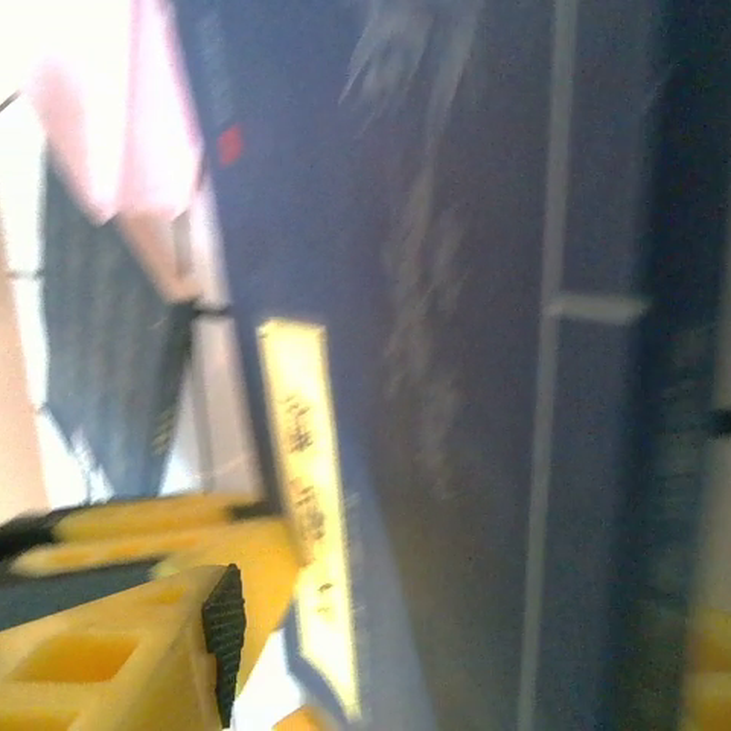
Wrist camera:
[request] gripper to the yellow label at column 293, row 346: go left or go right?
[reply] left
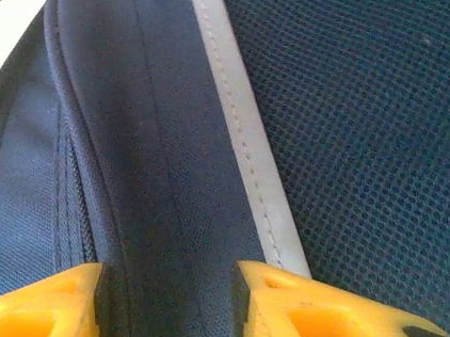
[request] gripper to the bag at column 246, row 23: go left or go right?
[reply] right
